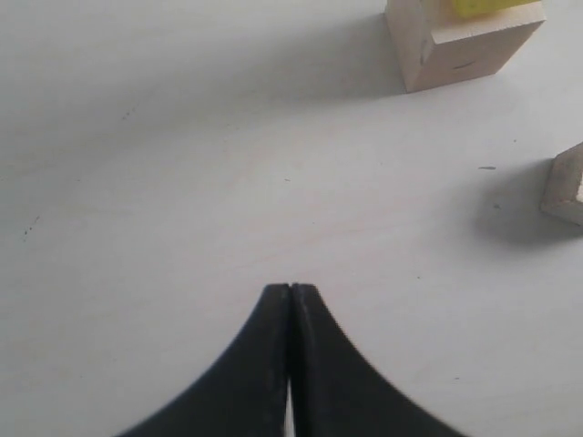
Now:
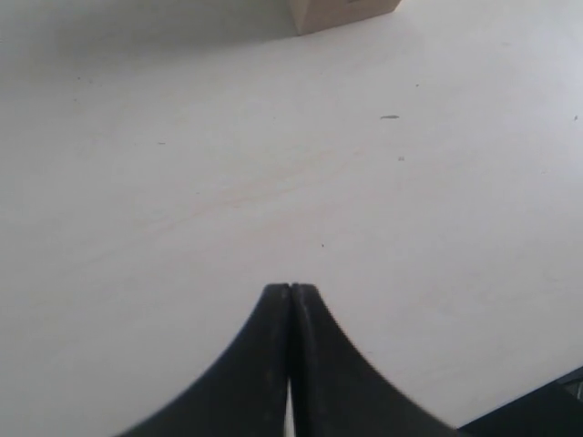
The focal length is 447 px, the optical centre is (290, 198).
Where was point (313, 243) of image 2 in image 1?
[408, 275]
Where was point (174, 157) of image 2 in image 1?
[295, 192]
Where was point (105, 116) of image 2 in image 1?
[244, 155]
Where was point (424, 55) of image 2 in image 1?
[523, 114]
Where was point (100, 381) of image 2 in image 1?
hidden
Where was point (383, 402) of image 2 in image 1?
on the gripper
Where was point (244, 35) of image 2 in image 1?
[360, 92]
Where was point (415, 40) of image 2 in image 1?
[516, 99]
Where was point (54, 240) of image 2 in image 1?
[200, 251]
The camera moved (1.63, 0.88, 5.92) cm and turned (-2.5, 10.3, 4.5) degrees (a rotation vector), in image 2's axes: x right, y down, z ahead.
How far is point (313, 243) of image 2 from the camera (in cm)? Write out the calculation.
Same point in image 1: (408, 275)
Lens distortion: small
Corrected for the turn = (408, 275) rotated by (2.5, -10.3, -4.5) degrees = (329, 247)
Parallax in x = 329 - 313 = 16 px
Pixels from centre = 329 - 290 = 39 px
Depth = (focal length * move right - pixels from centre * move ahead) / parallax = (447 * 1.63 - 39 * 5.92) / 16 = (728.61 - 230.88) / 16 = 497.73 / 16 = 31.1 cm
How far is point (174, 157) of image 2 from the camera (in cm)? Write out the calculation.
Same point in image 1: (295, 192)
Lens distortion: small
Corrected for the turn = (295, 192) rotated by (2.5, -10.3, -4.5) degrees = (213, 175)
Parallax in x = 213 - 174 = 39 px
Pixels from centre = 213 - 290 = -77 px
Depth = (focal length * move right - pixels from centre * move ahead) / parallax = (447 * 1.63 - (-77) * 5.92) / 39 = (728.61 - (-455.84)) / 39 = 1184.45 / 39 = 30.4 cm
